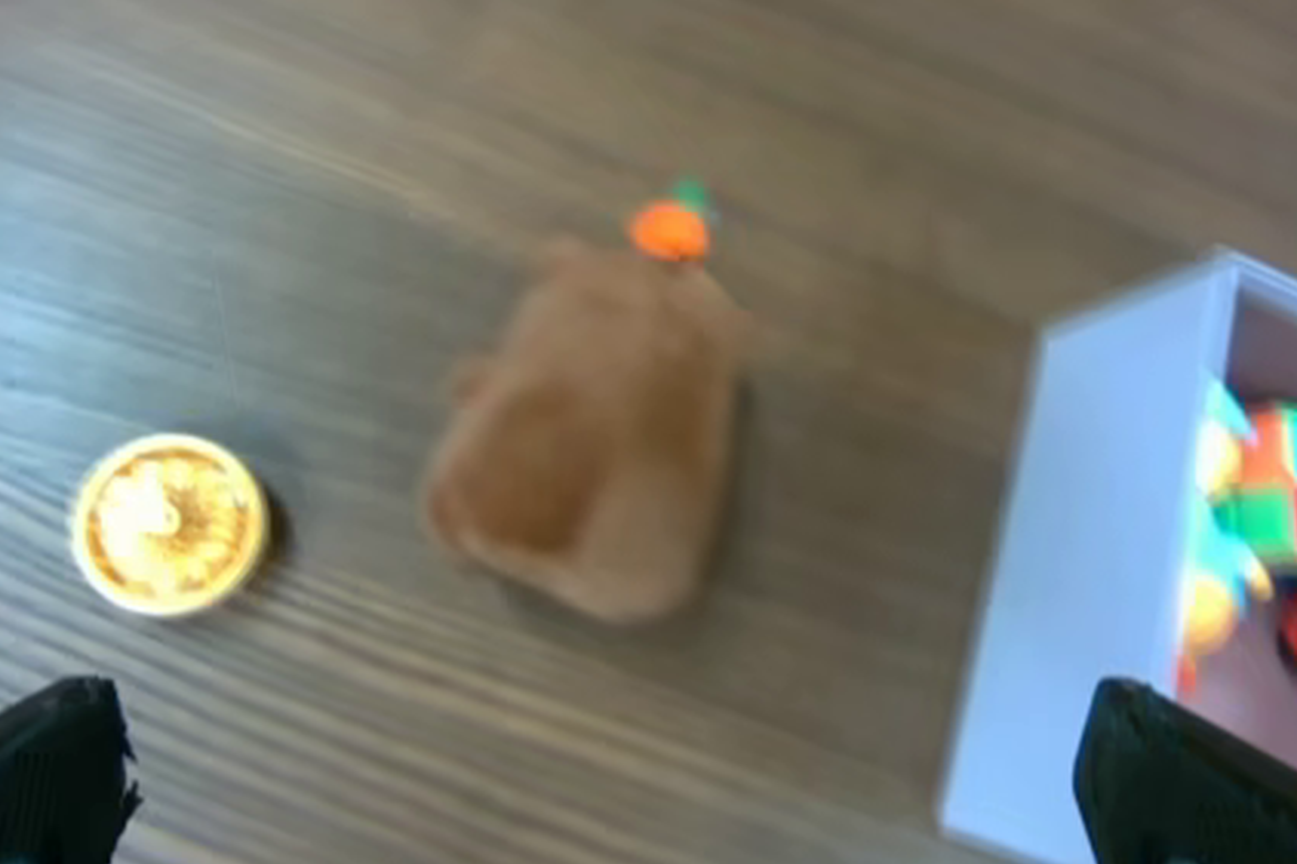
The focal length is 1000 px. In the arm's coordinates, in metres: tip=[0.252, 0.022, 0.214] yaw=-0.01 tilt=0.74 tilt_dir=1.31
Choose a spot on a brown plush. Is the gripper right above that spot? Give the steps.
Brown plush: pixel (576, 484)
Going straight down, the gripper lands at: (437, 665)
Gap right in the image ≈ 0.027 m
Gap up in the image ≈ 0.046 m
Image right, in the arm's axes = (cos(yaw), sin(yaw)) = (cos(-0.01), sin(-0.01)) = (1.000, -0.010)
Image up, in the arm's axes = (-sin(yaw), cos(yaw)) = (0.010, 1.000)
Move = gap right × image right + gap up × image up = 0.027 × (1.000, -0.010) + 0.046 × (0.010, 1.000) = (0.027, 0.046) m
Goal = tip + move = (0.252, 0.022) + (0.027, 0.046) = (0.279, 0.068) m
Distance to move = √(0.027² + 0.046²) = 0.053 m
Lined up (within 0.02 m)? 0.053 ≥ 0.02, so no
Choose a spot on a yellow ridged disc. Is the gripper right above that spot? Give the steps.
Yellow ridged disc: pixel (170, 515)
Going straight down, the gripper lands at: (437, 665)
Gap right in the image ≈ -0.078 m
Gap up in the image ≈ 0.041 m
Image right, in the arm's axes = (cos(yaw), sin(yaw)) = (cos(-0.01), sin(-0.01)) = (1.000, -0.010)
Image up, in the arm's axes = (-sin(yaw), cos(yaw)) = (0.010, 1.000)
Move = gap right × image right + gap up × image up = -0.078 × (1.000, -0.010) + 0.041 × (0.010, 1.000) = (-0.078, 0.042) m
Goal = tip + move = (0.252, 0.022) + (-0.078, 0.042) = (0.174, 0.064) m
Distance to move = √((-0.078)² + 0.042²) = 0.089 m
Lined up (within 0.02 m)? 0.089 ≥ 0.02, so no
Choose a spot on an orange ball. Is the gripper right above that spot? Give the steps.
Orange ball: pixel (671, 229)
Going straight down, the gripper lands at: (437, 665)
Gap right in the image ≈ 0.063 m
Gap up in the image ≈ 0.133 m
Image right, in the arm's axes = (cos(yaw), sin(yaw)) = (cos(-0.01), sin(-0.01)) = (1.000, -0.010)
Image up, in the arm's axes = (-sin(yaw), cos(yaw)) = (0.010, 1.000)
Move = gap right × image right + gap up × image up = 0.063 × (1.000, -0.010) + 0.133 × (0.010, 1.000) = (0.064, 0.132) m
Goal = tip + move = (0.252, 0.022) + (0.064, 0.132) = (0.316, 0.154) m
Distance to move = √(0.064² + 0.132²) = 0.147 m
Lined up (within 0.02 m)? 0.147 ≥ 0.02, so no
